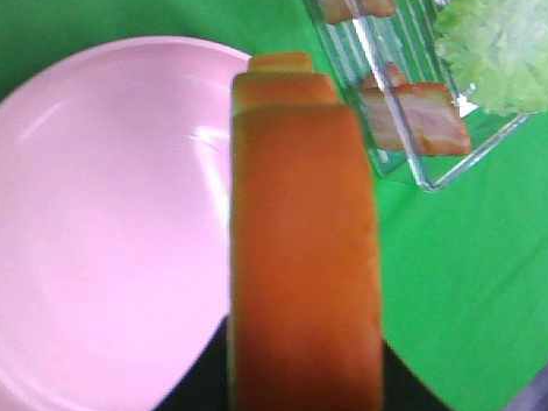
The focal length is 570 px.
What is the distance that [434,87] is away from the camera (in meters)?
0.293

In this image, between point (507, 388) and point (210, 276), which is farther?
point (507, 388)

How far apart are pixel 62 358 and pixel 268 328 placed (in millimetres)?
230

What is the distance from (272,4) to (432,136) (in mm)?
120

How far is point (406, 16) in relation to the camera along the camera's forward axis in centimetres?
38.5

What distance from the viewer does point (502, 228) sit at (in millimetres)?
447

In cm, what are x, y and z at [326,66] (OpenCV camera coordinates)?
(3.2, -8.6, 35.4)

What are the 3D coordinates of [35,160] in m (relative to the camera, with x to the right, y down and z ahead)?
(-0.106, -0.020, 0.260)

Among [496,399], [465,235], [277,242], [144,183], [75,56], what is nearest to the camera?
[277,242]

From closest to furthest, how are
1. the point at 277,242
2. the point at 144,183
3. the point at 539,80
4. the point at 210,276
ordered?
1. the point at 277,242
2. the point at 144,183
3. the point at 210,276
4. the point at 539,80

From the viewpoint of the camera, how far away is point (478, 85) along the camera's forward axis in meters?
0.383

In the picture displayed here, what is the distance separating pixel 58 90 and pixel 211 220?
10.0cm

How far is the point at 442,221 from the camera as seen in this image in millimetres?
412

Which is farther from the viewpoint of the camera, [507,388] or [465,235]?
[507,388]

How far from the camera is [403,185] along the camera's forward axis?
0.391m

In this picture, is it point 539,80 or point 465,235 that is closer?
point 539,80

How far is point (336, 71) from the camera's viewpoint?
0.355 metres

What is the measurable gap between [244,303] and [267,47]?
0.918ft

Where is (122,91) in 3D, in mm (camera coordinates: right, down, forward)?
(-72, -55, 278)

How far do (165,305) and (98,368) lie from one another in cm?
4.3

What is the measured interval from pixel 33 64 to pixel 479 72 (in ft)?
0.891

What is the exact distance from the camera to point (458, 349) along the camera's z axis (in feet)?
1.412

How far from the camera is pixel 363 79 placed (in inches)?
13.75
